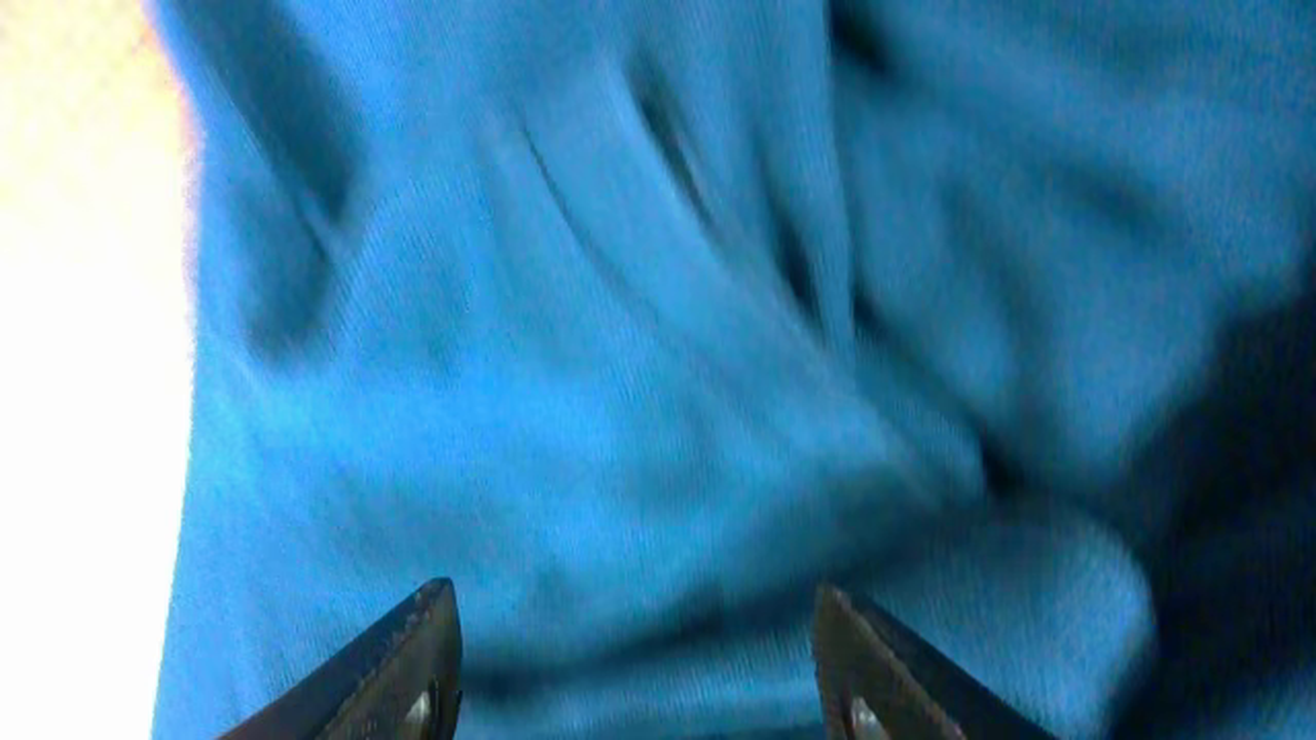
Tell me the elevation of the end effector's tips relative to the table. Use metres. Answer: 0.052
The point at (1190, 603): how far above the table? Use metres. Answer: 0.000
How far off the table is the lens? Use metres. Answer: 0.144
